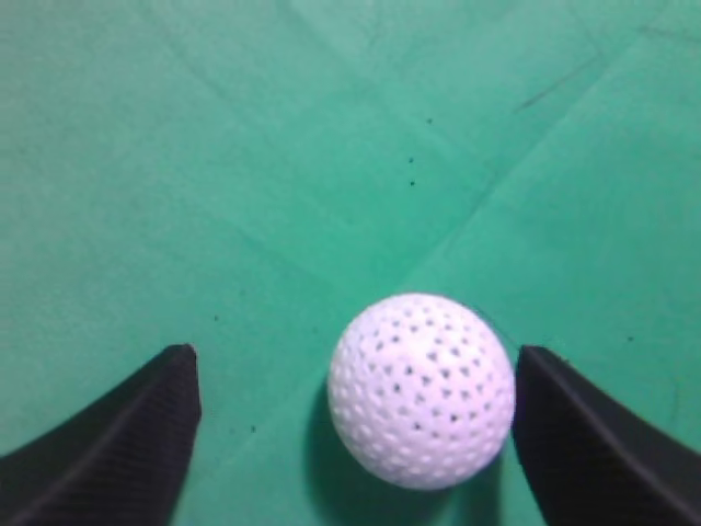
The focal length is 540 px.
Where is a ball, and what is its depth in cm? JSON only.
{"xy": [423, 390], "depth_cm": 10.1}
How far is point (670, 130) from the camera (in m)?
0.164
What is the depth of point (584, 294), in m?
0.153
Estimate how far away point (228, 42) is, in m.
0.142
